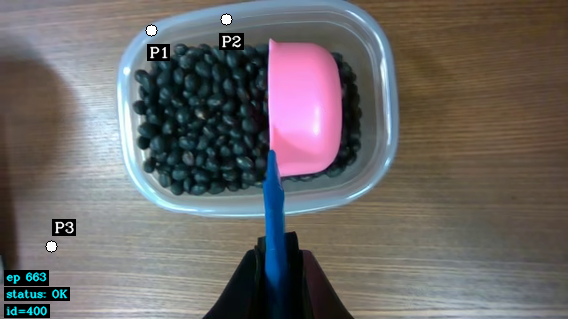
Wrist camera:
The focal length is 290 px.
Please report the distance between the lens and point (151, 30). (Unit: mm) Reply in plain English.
Approximately 164 mm.

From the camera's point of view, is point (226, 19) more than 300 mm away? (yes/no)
no

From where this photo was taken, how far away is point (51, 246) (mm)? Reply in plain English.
About 257 mm from the camera.

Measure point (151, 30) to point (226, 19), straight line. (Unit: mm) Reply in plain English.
44 mm or so.

